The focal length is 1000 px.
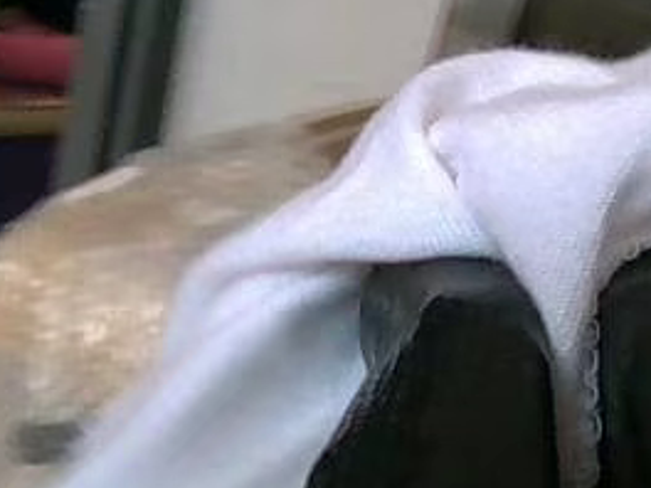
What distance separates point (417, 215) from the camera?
0.086 m

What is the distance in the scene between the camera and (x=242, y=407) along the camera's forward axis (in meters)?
0.104

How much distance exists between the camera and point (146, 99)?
3.173 ft

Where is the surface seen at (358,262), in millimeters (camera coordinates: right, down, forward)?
(3, 2, 96)

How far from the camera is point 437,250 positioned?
0.084 metres

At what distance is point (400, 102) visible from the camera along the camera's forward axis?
0.098m

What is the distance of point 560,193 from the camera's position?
0.254ft

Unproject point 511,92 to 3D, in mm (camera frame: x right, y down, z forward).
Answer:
(18, -14, 93)

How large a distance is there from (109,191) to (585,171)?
0.371 metres

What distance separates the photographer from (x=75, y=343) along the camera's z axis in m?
0.372

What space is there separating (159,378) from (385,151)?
0.119 feet

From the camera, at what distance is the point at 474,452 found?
0.065 metres

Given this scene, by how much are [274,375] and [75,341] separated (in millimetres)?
282

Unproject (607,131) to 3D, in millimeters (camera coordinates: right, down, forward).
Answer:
(23, -9, 78)

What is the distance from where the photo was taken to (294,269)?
102mm
